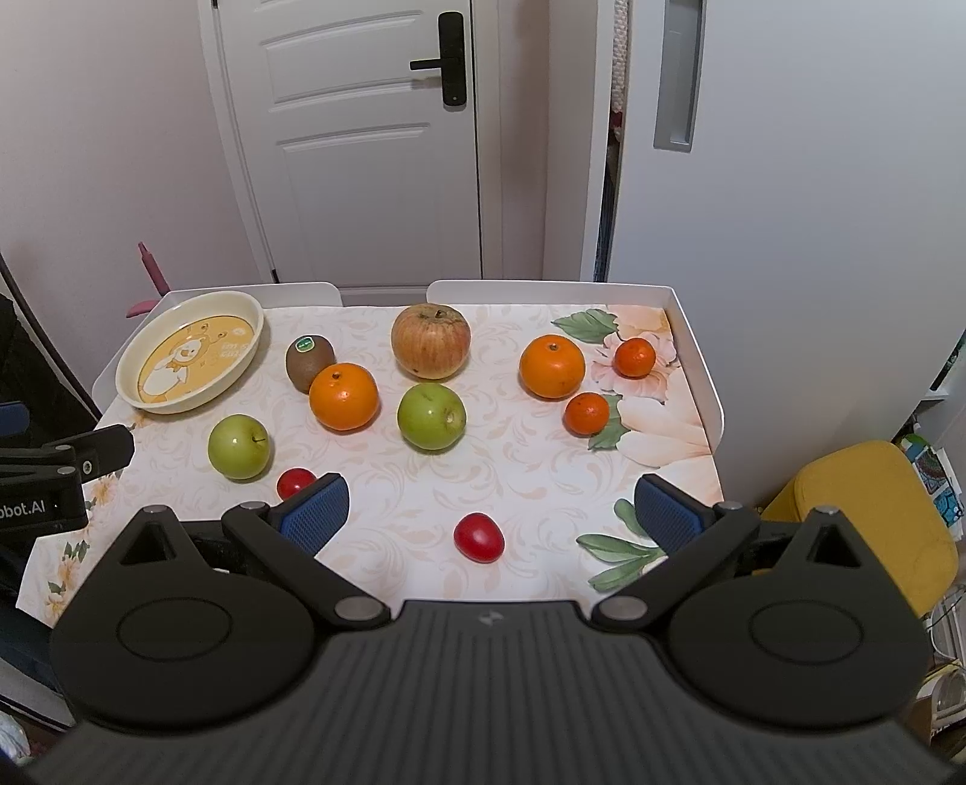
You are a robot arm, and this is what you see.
<question>What's nearer the camera in this picture, the kiwi or the green apple located at (430, 417)?</question>
<answer>the green apple</answer>
<question>Planning a pinch grasp on the green apple located at (430, 417): how wide is it?</question>
<answer>5.5 centimeters</answer>
<question>Let me know the depth of the big yellow-red apple located at (430, 342).</question>
<answer>38.3 centimeters</answer>
<question>distance camera the red tomato</question>
<answer>28.5 centimeters</answer>
<question>What distance separates the green apple located at (430, 417) from the red tomato located at (479, 536)?</question>
<answer>9.9 centimeters</answer>
